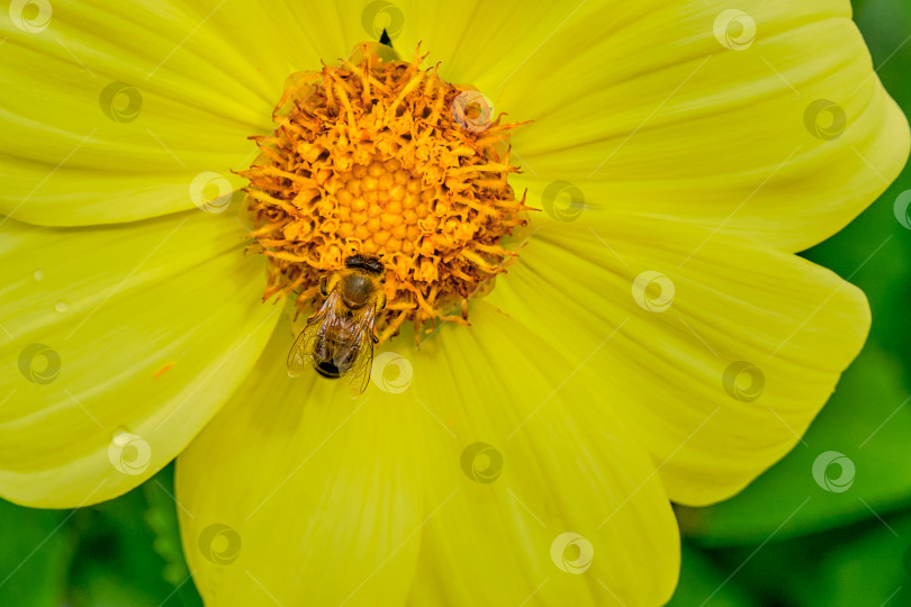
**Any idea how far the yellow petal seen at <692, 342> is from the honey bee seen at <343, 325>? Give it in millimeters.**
35 millimeters

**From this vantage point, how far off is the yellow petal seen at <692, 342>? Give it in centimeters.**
13.4 centimeters

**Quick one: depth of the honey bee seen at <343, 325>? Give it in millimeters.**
135 millimeters

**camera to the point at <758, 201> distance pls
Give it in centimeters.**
13.1 centimeters

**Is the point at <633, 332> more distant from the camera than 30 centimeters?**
no

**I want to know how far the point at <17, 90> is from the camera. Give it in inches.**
4.9 inches

